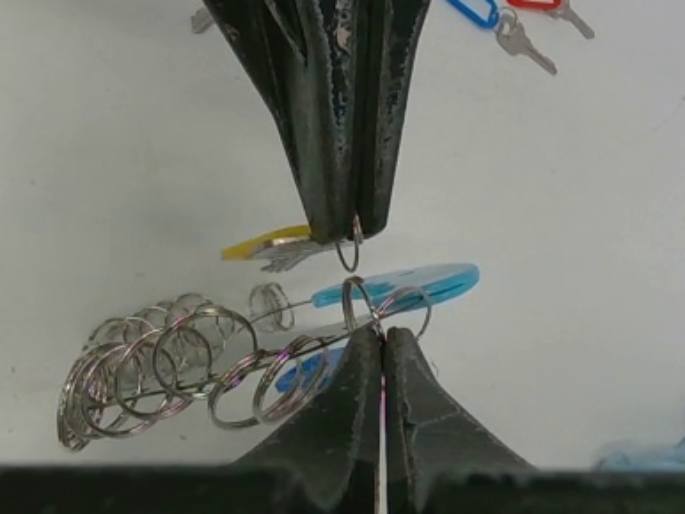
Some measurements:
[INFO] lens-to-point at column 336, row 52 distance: 115 millimeters
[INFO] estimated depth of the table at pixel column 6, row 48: 286 millimeters
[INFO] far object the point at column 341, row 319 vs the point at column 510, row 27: the point at column 510, row 27
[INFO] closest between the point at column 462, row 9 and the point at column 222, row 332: the point at column 222, row 332
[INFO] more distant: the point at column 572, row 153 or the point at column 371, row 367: the point at column 572, row 153
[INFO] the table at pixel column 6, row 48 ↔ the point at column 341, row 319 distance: 185 millimeters
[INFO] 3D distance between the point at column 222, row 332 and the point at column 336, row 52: 212 millimeters
